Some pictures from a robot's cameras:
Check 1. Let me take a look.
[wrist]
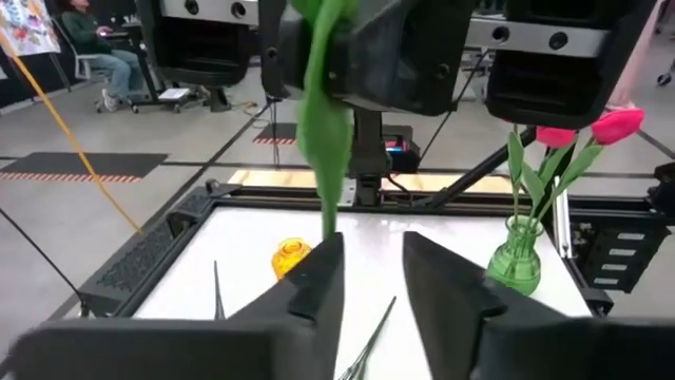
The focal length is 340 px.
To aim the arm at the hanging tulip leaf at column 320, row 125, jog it 0.6 inches left and 1.7 inches up.
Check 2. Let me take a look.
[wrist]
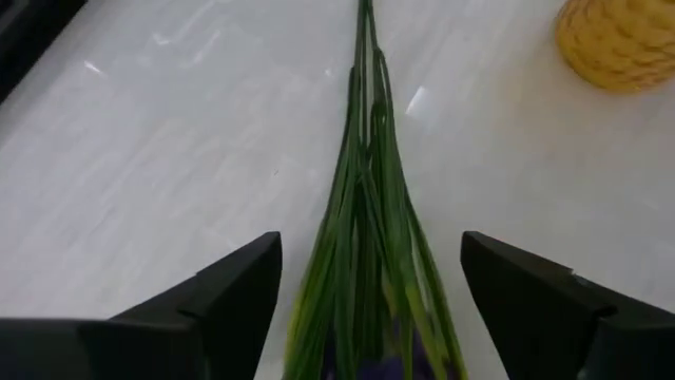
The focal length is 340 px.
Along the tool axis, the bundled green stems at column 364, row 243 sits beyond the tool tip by 0.9 inches.
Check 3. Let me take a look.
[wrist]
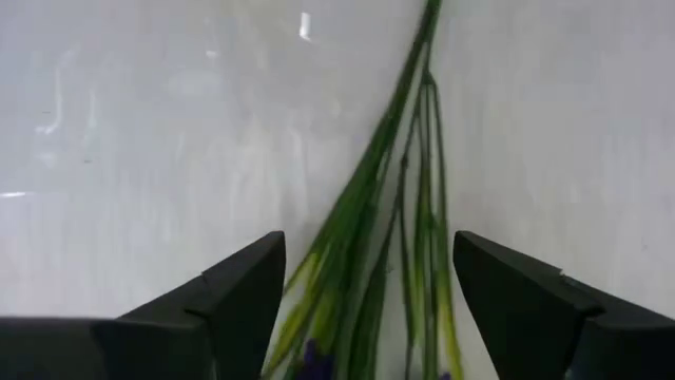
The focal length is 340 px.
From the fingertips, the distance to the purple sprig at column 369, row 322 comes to 1.9 inches.
